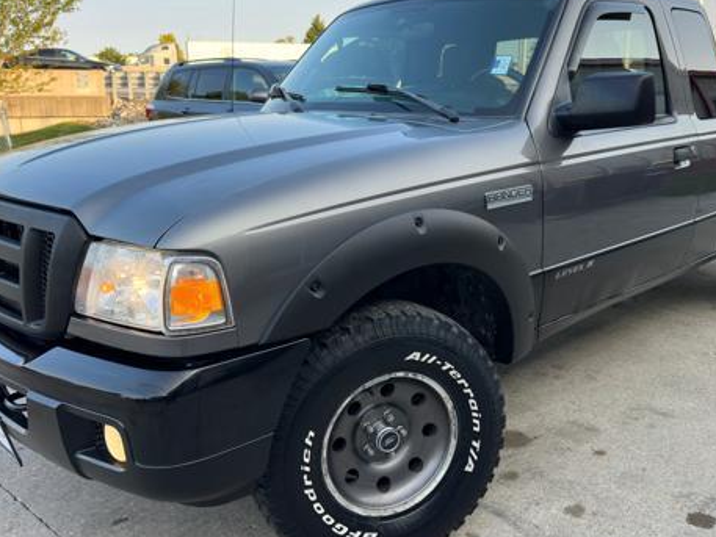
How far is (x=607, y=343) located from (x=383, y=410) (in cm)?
240

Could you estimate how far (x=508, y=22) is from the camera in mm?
3117

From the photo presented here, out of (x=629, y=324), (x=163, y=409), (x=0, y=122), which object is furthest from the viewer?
(x=0, y=122)

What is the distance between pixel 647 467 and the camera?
295cm

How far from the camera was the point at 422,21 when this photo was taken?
133 inches

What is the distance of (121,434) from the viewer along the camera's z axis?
193 centimetres

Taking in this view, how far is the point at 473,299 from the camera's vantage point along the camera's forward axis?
2.81m

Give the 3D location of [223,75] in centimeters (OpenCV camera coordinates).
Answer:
(-172, -247, 984)

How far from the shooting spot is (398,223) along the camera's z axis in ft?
7.47

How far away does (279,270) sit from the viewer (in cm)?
203

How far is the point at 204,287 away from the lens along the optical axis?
1939 mm

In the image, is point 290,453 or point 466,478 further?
point 466,478

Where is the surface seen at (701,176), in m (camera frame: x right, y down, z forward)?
(1.72, -0.46, 3.72)

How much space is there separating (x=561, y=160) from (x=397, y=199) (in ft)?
2.94

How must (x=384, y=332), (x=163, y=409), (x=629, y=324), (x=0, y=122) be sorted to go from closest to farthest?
(x=163, y=409) < (x=384, y=332) < (x=629, y=324) < (x=0, y=122)

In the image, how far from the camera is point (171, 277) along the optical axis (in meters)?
1.92

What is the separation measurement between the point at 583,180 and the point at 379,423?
4.33ft

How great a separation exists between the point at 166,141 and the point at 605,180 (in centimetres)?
173

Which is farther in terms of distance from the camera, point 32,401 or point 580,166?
point 580,166

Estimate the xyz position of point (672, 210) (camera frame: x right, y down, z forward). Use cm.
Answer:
(151, -28, 356)

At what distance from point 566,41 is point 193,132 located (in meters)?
1.51

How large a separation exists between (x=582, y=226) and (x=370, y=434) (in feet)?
4.19

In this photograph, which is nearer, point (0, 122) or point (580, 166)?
point (580, 166)
